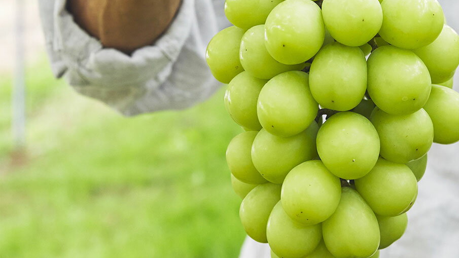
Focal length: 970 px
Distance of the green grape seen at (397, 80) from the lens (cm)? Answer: 44.7 centimetres
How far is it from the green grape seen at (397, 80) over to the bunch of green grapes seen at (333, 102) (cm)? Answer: 3.1 centimetres
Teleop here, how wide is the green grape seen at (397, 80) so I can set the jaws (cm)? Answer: 2.9 centimetres
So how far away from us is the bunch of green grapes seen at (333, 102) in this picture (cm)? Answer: 44.9 centimetres
